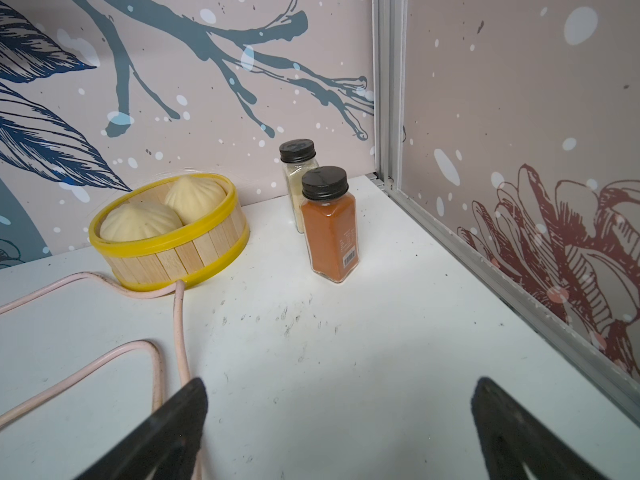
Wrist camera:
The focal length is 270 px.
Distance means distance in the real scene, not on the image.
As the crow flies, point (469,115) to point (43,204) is 24.1 inches.
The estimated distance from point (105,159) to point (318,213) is 14.9 inches.
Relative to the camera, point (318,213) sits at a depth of 9.7 inches.
